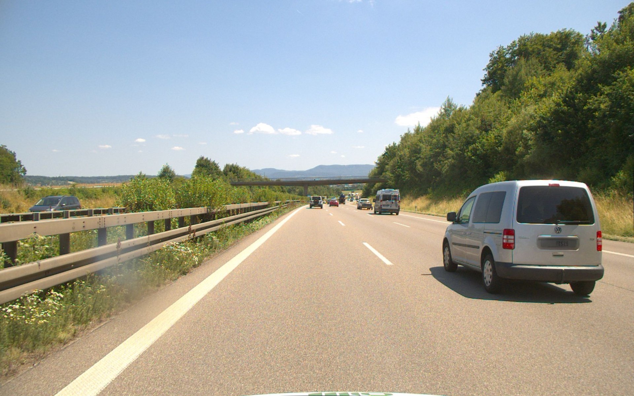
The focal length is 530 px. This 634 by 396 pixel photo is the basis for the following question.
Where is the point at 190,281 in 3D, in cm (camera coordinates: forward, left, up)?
(941, 234, -146)

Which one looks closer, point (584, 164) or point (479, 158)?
point (584, 164)

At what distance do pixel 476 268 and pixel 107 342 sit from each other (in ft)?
21.8

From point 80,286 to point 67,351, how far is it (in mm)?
1816

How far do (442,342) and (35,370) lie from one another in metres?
3.92

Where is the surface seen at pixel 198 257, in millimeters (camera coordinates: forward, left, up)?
(10682, 2483, -1200)

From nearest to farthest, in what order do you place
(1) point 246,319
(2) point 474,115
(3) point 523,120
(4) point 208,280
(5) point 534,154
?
(1) point 246,319, (4) point 208,280, (5) point 534,154, (3) point 523,120, (2) point 474,115

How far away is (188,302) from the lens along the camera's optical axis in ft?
24.6

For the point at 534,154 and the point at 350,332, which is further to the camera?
the point at 534,154

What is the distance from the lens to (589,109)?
40.5 m

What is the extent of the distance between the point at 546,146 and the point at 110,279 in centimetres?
4344

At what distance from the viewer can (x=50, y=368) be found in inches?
182

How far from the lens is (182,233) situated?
493 inches

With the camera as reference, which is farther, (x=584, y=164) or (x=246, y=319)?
(x=584, y=164)

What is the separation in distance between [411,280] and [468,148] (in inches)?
2526

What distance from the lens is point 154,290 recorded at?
327 inches

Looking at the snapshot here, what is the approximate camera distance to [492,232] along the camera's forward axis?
28.8ft

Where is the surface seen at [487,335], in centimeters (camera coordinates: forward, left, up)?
(598, -186, -151)

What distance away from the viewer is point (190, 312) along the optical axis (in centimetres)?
694

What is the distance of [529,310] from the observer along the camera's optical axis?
7.41 meters

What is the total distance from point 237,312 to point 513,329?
341cm

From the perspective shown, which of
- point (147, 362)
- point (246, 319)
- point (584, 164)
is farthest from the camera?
point (584, 164)

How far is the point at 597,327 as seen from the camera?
6.48 metres
